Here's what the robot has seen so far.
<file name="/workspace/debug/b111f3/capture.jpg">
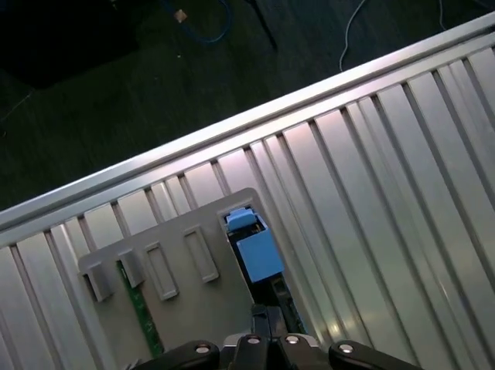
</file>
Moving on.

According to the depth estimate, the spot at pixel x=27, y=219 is 34cm from the camera.
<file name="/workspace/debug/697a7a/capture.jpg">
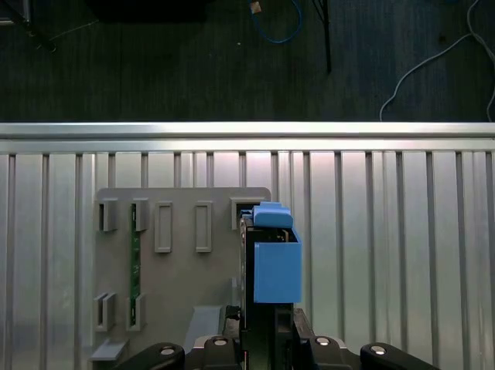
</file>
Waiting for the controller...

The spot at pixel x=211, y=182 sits 37cm from the camera.
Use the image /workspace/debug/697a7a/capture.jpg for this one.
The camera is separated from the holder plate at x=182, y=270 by 36cm.
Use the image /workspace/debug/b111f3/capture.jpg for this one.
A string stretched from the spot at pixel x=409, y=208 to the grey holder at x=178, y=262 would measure 26cm.
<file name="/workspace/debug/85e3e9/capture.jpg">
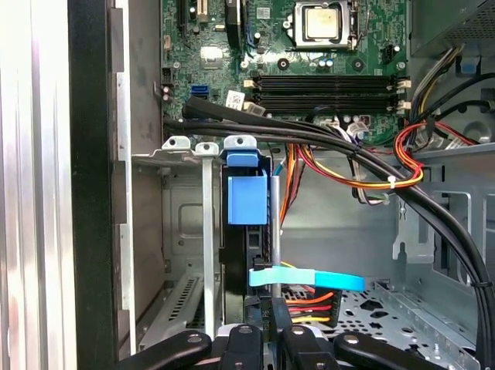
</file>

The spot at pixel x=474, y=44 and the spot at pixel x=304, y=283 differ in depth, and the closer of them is the spot at pixel x=304, y=283.
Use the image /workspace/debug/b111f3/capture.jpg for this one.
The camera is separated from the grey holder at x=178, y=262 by 32cm.
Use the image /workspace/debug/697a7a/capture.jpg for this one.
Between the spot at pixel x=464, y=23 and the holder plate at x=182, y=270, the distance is 155cm.
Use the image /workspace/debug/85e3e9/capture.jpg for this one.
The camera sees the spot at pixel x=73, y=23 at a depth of 14cm.
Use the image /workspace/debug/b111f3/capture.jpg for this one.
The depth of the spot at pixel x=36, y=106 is 115cm.
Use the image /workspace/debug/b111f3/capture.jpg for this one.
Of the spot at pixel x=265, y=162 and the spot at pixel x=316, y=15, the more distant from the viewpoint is the spot at pixel x=316, y=15.
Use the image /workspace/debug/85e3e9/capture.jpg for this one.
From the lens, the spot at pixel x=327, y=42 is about 30cm away.
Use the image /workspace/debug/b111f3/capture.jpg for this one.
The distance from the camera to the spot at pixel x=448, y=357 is 33cm.
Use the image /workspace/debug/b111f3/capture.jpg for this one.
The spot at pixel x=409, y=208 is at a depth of 34cm.
